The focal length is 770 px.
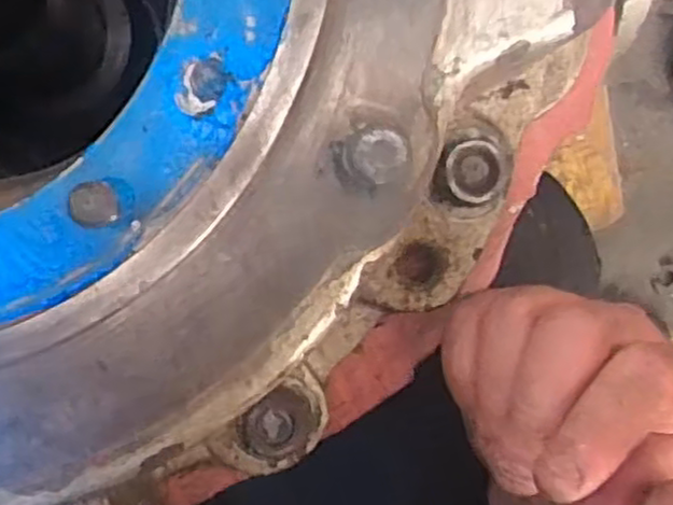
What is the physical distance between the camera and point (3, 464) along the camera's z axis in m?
0.221

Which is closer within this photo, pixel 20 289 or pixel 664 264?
pixel 20 289

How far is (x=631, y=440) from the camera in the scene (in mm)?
234

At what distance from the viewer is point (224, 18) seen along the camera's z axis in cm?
21.5

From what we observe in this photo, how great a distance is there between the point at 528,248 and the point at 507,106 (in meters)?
0.131

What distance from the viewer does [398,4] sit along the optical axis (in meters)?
0.219

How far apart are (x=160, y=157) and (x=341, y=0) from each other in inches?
2.65

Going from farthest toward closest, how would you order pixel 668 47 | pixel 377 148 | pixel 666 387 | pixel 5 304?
pixel 668 47, pixel 666 387, pixel 5 304, pixel 377 148

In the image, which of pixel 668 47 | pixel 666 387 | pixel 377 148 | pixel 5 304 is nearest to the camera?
pixel 377 148

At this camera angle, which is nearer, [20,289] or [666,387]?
[20,289]

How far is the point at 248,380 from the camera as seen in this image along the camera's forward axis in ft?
0.743

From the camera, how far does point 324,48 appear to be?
0.712 ft

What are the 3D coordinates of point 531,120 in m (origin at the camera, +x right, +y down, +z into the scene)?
(0.076, -0.052, 0.305)

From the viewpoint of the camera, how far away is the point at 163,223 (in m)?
0.216

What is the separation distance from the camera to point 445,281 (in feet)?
0.991

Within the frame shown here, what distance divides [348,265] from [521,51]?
8.2 centimetres

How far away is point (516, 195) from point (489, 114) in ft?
0.132

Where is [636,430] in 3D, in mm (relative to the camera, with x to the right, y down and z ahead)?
(90, 53, 235)

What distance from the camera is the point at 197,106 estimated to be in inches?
8.51

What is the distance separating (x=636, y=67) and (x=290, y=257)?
752 millimetres

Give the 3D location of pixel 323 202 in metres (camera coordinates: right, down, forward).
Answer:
(-0.004, -0.014, 0.221)

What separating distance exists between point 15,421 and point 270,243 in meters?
0.089

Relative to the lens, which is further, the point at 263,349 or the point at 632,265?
the point at 632,265
